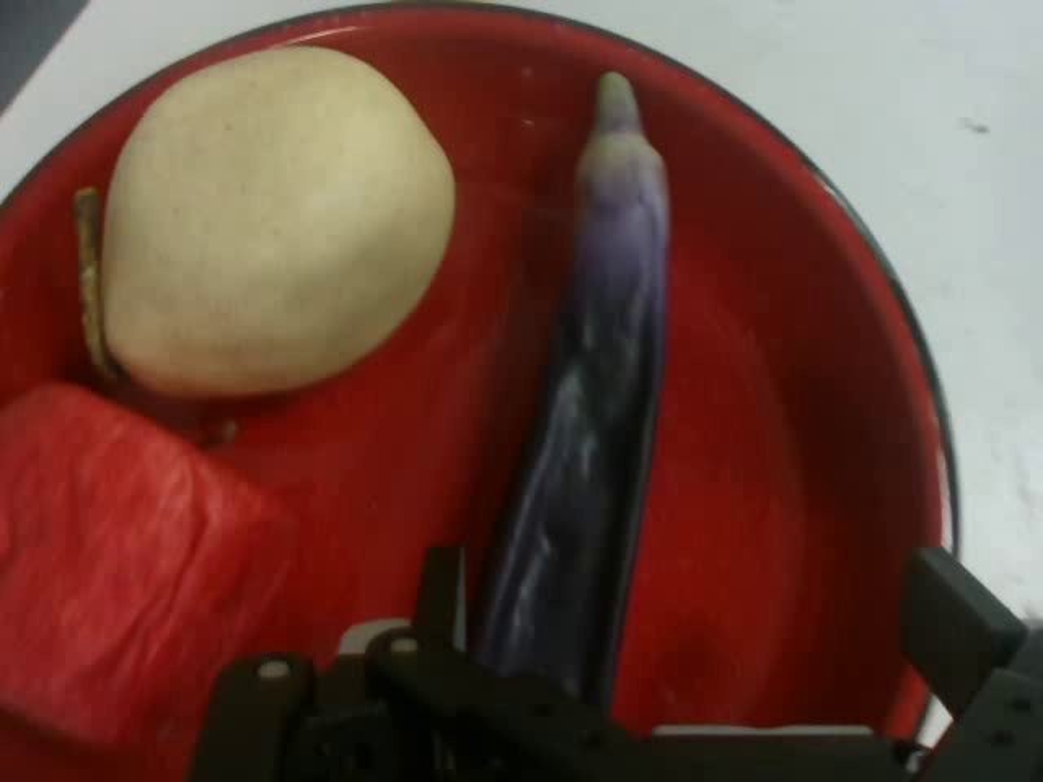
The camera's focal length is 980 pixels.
<question>Is the pear's width bigger than 20cm? (Y/N)</question>
<answer>N</answer>
<question>what is distance between the pear near (268, 210) and the aubergine near (587, 424)
A rough figure will do.</question>
<answer>Somewhere around 9cm.</answer>
<question>what is distance of the aubergine to the camera
A rough figure will do.</question>
<answer>Approximately 24cm.</answer>
